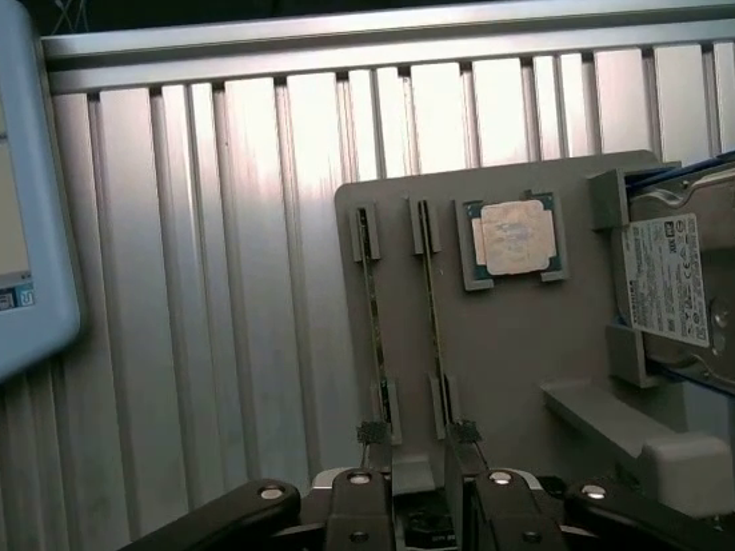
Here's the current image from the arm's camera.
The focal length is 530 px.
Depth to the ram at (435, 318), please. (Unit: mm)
322 mm
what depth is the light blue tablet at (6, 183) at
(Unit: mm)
308 mm
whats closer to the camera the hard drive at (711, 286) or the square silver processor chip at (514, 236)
the hard drive
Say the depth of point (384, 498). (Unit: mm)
100 mm
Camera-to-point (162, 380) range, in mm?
339 mm
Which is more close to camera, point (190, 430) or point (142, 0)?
point (190, 430)
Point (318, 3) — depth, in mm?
1108 mm
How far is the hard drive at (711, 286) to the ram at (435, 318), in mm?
149 mm
